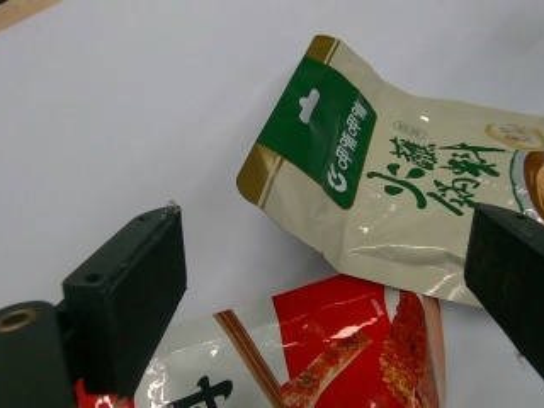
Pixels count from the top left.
The camera is separated from the spot at (471,41) by 23.2 cm.
The camera sees the spot at (147,179) at a depth of 19.8 cm.
Of the spot at (383,260) and the spot at (177,79), the one nearer the lens is the spot at (383,260).
The spot at (471,41) lies at a distance from the spot at (84,116) of about 24.9 cm.
From the viewpoint of this photo, the spot at (240,293) is 16.0 cm away.
